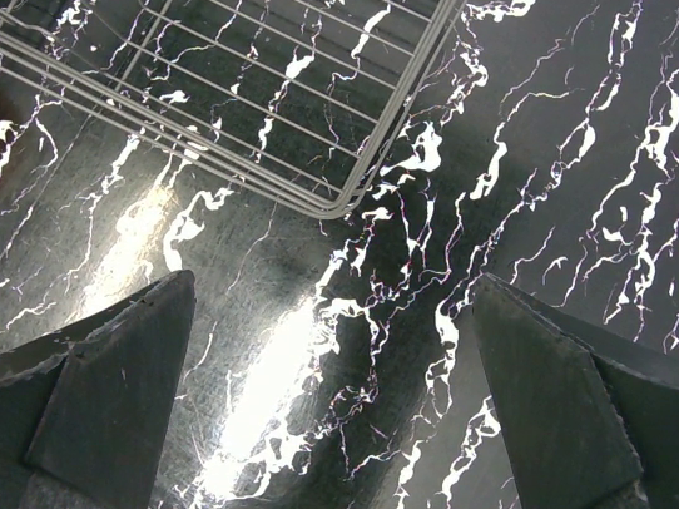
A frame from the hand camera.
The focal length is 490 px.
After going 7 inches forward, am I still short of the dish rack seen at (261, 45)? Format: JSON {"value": true}
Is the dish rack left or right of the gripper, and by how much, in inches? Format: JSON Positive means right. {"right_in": -2.2}
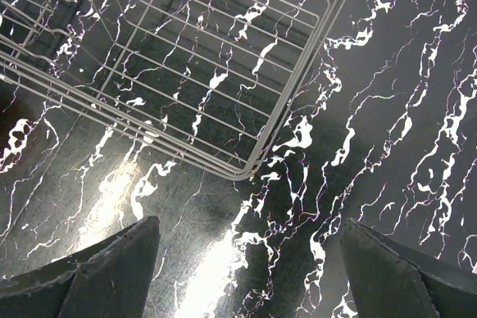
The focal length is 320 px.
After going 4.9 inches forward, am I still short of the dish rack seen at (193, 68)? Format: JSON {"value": true}
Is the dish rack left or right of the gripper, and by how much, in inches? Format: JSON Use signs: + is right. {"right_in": -2.7}
